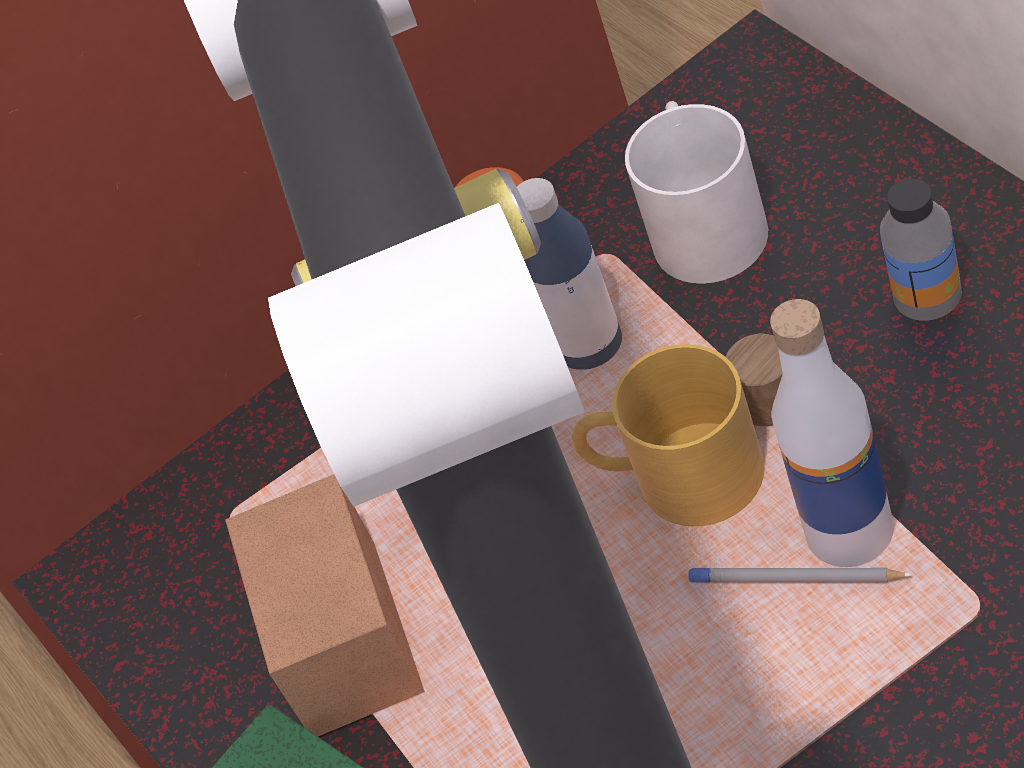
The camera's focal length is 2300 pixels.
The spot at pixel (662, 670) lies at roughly one hundred fifty-three centimetres from the camera.
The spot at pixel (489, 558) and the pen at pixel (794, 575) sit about sixty-five centimetres from each other.
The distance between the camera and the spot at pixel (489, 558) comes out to ninety-two centimetres.
